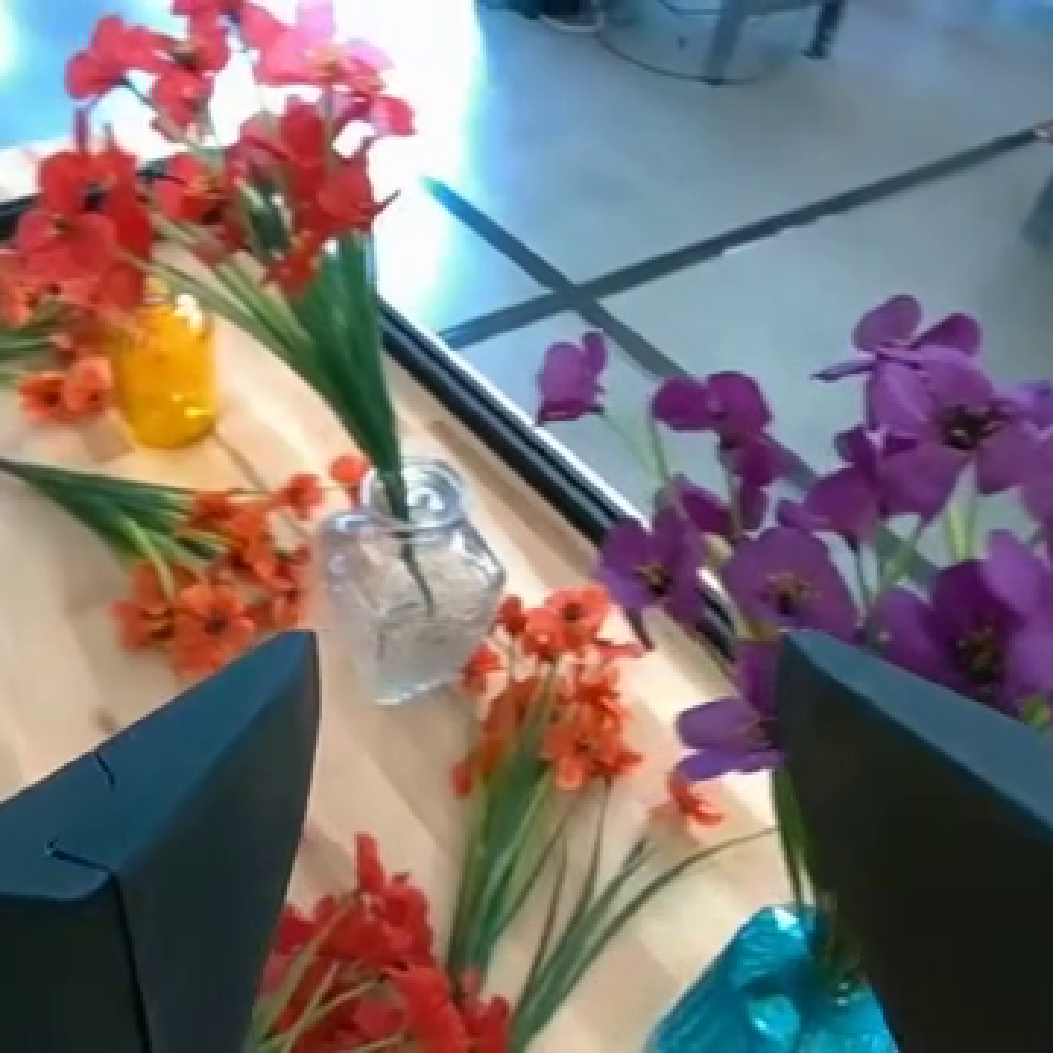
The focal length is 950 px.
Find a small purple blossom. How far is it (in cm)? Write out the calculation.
Location: (574, 361)
Edges: (569, 418), (575, 346)
Size in the image = sqrt((575 - 569)**2 + (418 - 346)**2) = 72 px
True size ~ 2.0 cm
Distance from the camera = focal length * true size / size in the image = 950 * 2.0 / 72 = 26.4 cm
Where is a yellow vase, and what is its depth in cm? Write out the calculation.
Location: (156, 349)
Edges: (115, 377), (214, 368)
Size in the image = sqrt((214 - 115)**2 + (377 - 368)**2) = 99 px
True size ~ 5.8 cm
Distance from the camera = focal length * true size / size in the image = 950 * 5.8 / 99 = 55.7 cm
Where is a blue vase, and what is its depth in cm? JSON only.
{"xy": [761, 1007], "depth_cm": 28.8}
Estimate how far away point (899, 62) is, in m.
3.572
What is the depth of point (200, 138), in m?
0.300
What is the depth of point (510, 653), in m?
0.485
